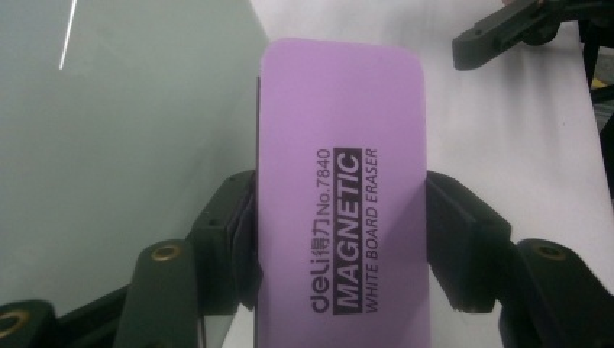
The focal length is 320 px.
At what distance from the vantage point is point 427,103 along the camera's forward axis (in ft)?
0.740

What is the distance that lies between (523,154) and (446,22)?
0.465 ft

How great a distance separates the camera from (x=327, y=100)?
3.25 inches

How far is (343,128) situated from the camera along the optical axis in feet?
0.269

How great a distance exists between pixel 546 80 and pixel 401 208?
0.773 feet

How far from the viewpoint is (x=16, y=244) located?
3.02 inches

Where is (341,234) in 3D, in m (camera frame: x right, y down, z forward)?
(0.008, 0.015, 0.079)

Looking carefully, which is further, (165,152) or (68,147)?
(165,152)

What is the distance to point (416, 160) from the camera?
0.084m

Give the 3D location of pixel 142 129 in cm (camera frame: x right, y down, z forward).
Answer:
(-5.5, -1.5, 10.4)

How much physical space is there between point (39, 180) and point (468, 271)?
10.6 centimetres

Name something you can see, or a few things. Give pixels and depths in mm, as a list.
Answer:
- whiteboard eraser [341,196]: 80 mm

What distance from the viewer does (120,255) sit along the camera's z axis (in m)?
0.100

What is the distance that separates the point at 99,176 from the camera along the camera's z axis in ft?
0.305

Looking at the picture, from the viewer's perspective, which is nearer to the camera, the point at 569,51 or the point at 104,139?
the point at 104,139

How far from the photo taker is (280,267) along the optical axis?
7.6 centimetres

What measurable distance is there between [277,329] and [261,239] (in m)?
0.022
